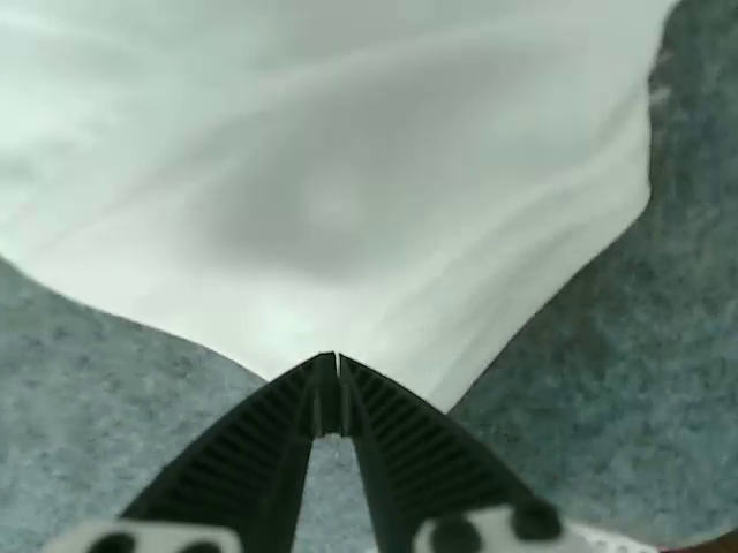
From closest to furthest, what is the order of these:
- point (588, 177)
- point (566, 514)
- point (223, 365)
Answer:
1. point (588, 177)
2. point (223, 365)
3. point (566, 514)

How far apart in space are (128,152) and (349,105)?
0.053 meters

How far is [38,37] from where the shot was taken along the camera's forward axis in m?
0.109

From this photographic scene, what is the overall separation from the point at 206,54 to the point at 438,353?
101mm

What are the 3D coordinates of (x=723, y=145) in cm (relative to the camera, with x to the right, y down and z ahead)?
(9.1, -3.4, 13.3)

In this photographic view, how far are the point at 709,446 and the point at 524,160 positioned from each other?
12.2cm

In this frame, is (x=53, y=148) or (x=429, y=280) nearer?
(x=53, y=148)

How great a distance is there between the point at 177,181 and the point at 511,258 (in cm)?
9.0

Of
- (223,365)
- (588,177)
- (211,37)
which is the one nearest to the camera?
(211,37)

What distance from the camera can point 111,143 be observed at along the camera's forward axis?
12.1 centimetres

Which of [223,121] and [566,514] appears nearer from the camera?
[223,121]

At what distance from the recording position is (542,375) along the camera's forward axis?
0.546ft

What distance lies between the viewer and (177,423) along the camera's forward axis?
16.5 centimetres

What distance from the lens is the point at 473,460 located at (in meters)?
0.091

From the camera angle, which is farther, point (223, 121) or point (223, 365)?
point (223, 365)

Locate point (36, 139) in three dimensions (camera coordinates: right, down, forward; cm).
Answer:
(-7.6, -3.2, 12.0)

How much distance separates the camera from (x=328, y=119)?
0.122 metres

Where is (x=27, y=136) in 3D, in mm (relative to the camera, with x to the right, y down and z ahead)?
(-78, -32, 119)

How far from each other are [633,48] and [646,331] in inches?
3.33

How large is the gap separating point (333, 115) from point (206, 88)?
0.095 feet

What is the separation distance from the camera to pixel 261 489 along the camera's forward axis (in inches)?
3.44

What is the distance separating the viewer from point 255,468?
91 millimetres

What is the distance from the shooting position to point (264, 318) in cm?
14.9
